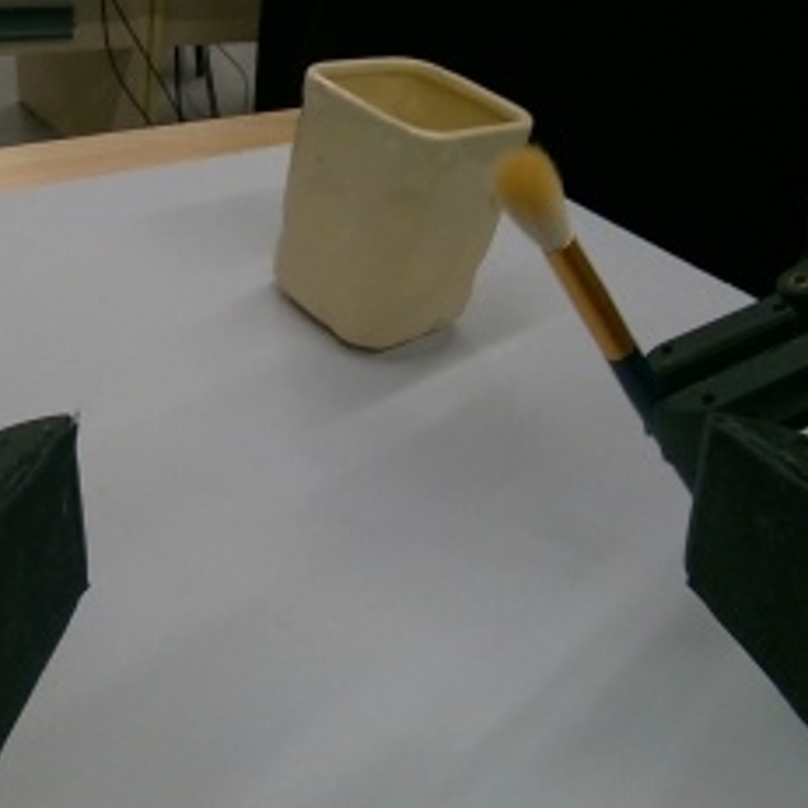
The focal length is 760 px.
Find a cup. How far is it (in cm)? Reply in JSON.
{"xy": [404, 138], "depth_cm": 29.1}
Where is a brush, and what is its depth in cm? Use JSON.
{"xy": [526, 176], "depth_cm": 14.0}
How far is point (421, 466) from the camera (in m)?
0.306
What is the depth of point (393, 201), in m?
0.306
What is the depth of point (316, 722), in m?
0.216
